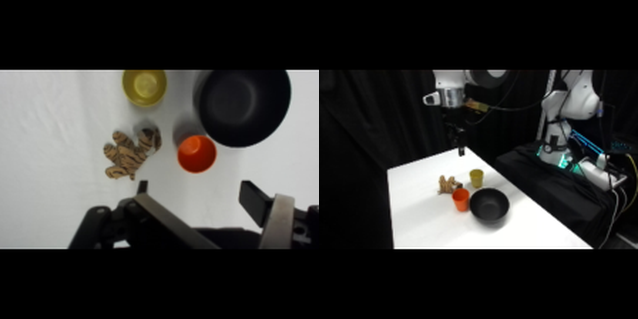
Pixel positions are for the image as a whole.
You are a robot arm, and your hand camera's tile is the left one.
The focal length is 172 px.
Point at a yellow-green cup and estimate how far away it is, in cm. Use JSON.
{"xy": [144, 86], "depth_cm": 36.8}
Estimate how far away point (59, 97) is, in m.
0.373
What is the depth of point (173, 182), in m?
0.452
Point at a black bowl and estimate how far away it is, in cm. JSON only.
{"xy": [242, 107], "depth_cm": 38.9}
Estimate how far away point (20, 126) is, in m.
0.390
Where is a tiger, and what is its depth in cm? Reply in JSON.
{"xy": [130, 154], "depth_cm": 35.4}
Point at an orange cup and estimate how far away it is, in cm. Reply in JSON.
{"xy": [197, 154], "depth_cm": 41.2}
